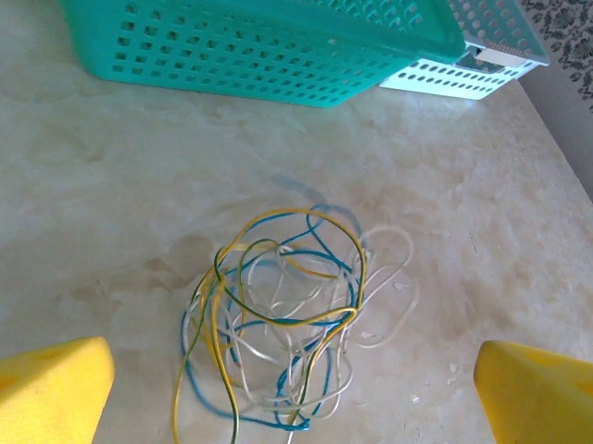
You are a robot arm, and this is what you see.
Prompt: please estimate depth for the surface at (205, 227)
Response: 0.219 m

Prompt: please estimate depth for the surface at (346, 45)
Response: 0.211 m

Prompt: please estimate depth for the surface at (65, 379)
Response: 0.077 m

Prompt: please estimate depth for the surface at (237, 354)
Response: 0.199 m

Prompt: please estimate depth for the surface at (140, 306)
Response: 0.185 m

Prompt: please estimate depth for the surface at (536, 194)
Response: 0.446 m

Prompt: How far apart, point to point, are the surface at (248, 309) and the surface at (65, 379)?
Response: 0.126 m

